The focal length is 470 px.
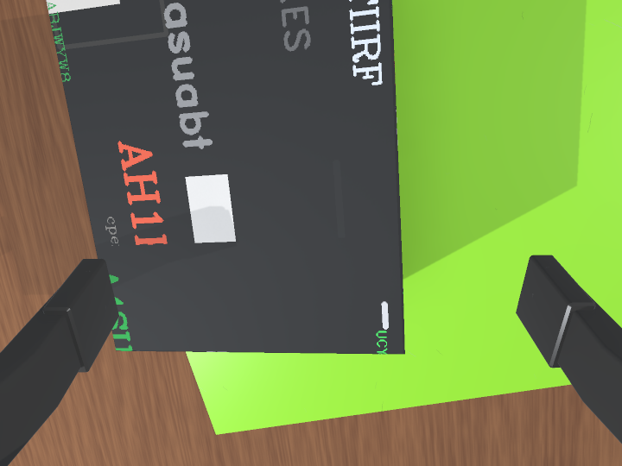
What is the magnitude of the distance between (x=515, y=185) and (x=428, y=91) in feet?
0.247

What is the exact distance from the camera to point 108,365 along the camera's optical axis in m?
0.365

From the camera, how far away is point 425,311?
0.308 metres

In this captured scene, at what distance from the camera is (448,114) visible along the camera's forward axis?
275 millimetres

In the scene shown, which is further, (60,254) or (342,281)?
(60,254)

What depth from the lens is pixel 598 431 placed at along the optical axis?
12.15 inches

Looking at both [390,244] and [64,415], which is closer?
[390,244]

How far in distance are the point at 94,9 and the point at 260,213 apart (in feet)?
0.358

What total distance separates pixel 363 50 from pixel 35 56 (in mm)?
245

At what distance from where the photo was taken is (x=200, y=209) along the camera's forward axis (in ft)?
0.692

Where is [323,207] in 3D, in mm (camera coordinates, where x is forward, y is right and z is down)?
(201, 5, -11)

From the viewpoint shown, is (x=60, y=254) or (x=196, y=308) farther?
(x=60, y=254)

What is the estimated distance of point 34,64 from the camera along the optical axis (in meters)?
0.314

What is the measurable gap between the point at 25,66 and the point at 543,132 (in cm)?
33.1

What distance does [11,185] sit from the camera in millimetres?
340

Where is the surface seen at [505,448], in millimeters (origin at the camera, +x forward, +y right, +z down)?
(323, 133, 148)

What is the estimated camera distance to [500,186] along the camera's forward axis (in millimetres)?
280

